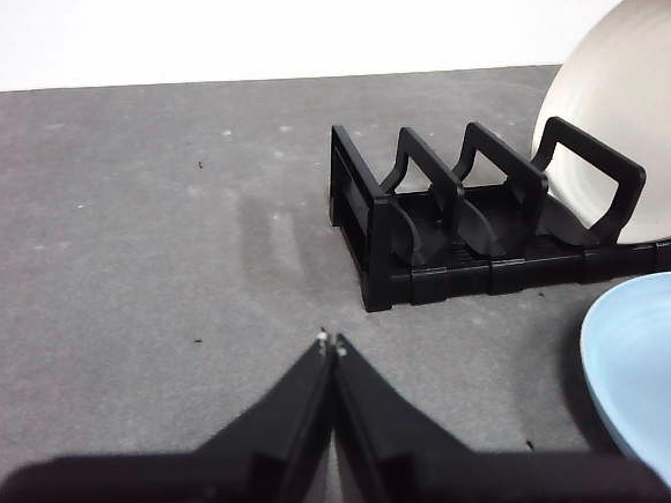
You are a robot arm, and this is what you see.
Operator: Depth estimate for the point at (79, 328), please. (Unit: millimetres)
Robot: 306 millimetres
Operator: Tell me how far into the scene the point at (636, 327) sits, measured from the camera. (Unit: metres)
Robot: 0.305 metres
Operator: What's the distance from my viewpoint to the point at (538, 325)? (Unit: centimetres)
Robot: 32.1 centimetres
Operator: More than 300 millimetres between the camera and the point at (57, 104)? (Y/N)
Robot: Y
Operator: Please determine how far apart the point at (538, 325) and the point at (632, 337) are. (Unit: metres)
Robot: 0.049 metres
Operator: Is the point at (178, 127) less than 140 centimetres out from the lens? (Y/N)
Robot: Y
